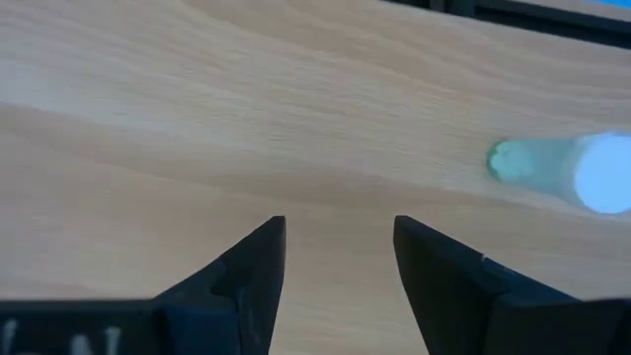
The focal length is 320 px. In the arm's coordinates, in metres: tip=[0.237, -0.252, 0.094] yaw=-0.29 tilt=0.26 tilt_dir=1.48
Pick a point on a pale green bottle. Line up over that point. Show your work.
Pale green bottle: at (552, 171)
Going straight down, the gripper lands at: (342, 200)
Error right in the picture ≈ 0.078 m
Error up in the picture ≈ 0.020 m
Picture right, in the arm's axes = (cos(yaw), sin(yaw)) = (cos(-0.29), sin(-0.29)) = (0.958, -0.286)
Picture up, in the arm's axes = (-sin(yaw), cos(yaw)) = (0.286, 0.958)
Move = error right × picture right + error up × picture up = 0.078 × (0.958, -0.286) + 0.020 × (0.286, 0.958) = (0.080, -0.003) m
Goal = tip + move = (0.237, -0.252) + (0.080, -0.003) = (0.317, -0.255) m
Length of the move = √(0.080² + (-0.003)²) = 0.080 m
Already lined up (within 0.02 m)? 0.080 ≥ 0.02, so no
